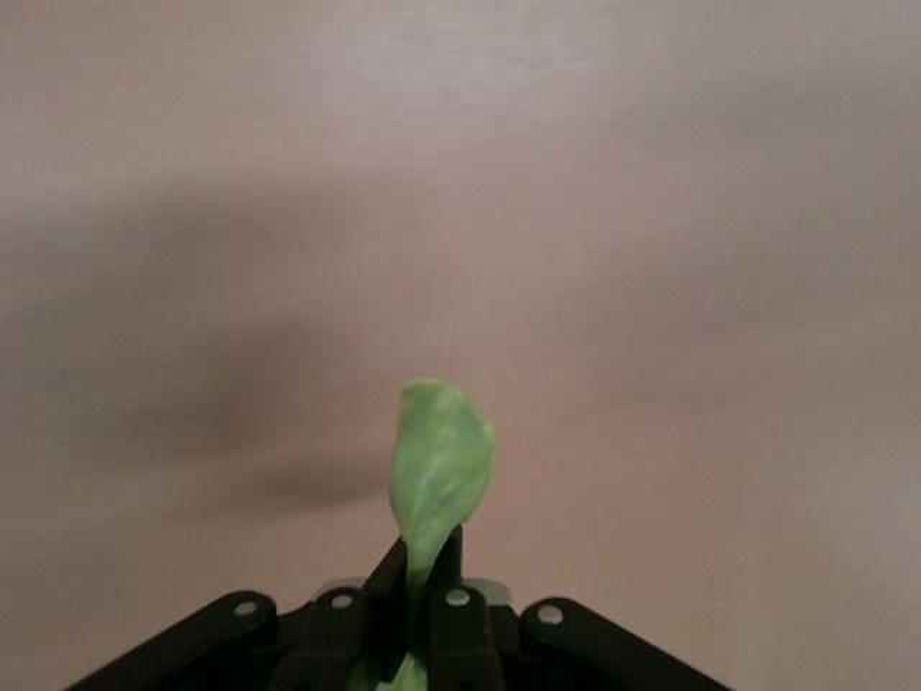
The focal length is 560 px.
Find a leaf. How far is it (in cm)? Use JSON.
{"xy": [441, 467], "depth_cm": 14.4}
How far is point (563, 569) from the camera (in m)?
0.389
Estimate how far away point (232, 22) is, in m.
0.239
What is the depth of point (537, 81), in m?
0.271
